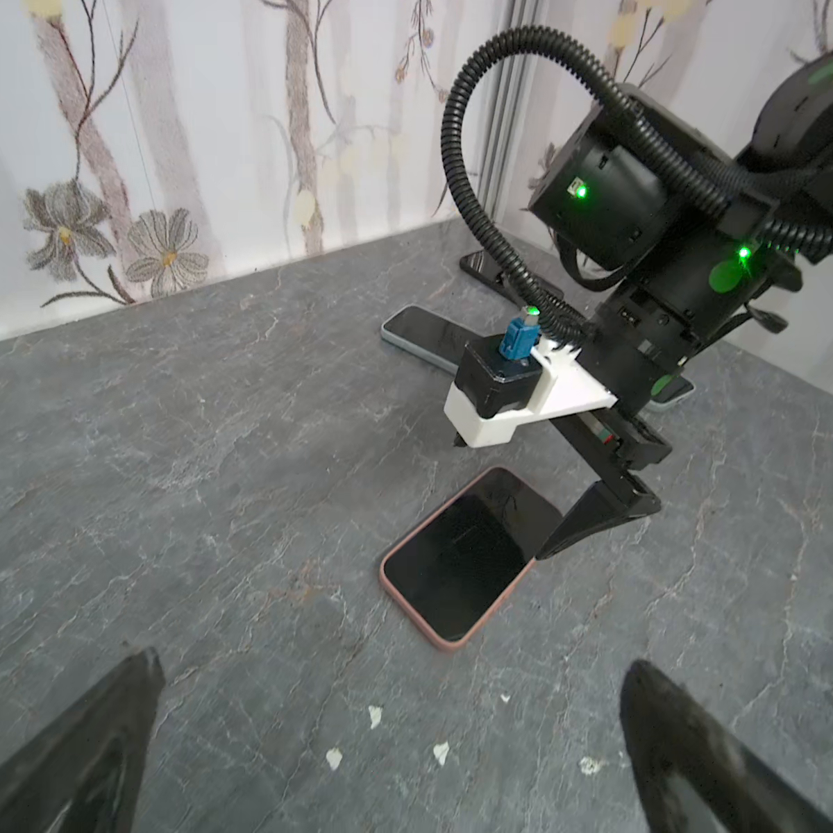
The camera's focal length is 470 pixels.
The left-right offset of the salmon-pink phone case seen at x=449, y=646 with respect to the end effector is four centimetres to the right.
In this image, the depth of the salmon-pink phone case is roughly thirty centimetres.
